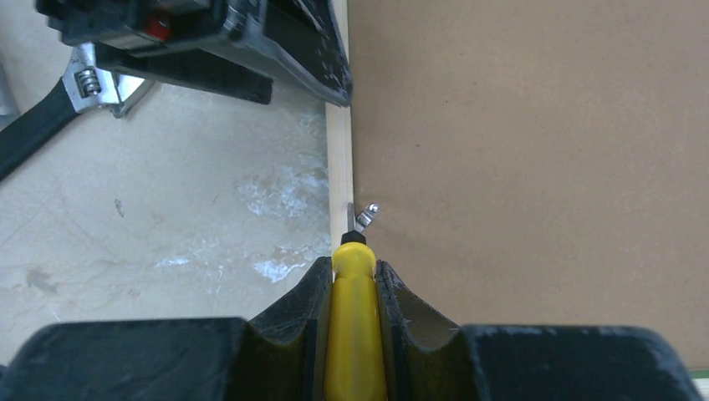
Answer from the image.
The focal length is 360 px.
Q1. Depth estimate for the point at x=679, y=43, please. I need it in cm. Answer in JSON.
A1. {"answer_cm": 22.3}

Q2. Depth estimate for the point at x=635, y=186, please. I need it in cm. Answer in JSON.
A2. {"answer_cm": 23.3}

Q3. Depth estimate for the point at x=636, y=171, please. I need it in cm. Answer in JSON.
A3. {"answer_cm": 23.2}

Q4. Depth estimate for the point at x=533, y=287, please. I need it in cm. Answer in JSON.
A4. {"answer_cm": 24.1}

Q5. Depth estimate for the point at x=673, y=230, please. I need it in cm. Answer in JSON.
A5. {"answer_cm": 23.7}

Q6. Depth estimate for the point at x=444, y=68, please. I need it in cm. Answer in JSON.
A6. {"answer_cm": 22.2}

